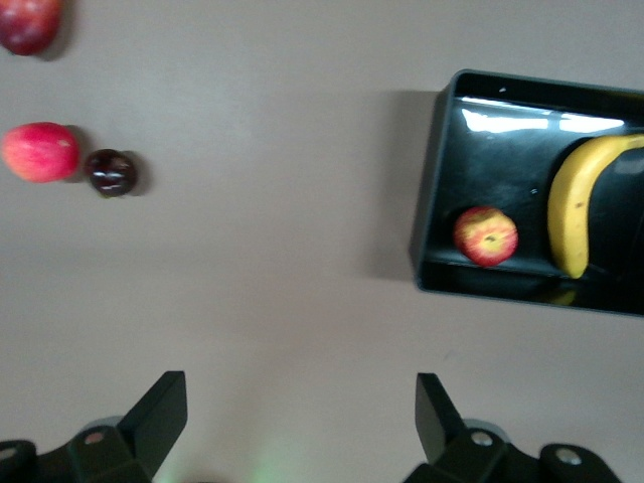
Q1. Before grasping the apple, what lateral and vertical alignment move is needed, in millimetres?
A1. 200 to the right, 46 up

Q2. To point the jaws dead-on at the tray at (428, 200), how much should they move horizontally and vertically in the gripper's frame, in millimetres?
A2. 123 to the right, 88 up

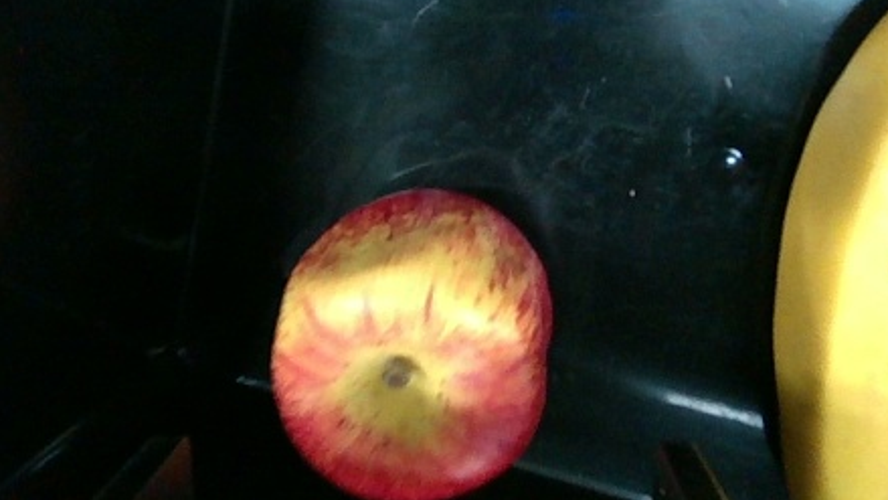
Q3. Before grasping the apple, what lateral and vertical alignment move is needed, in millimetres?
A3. 3 to the left, 28 up

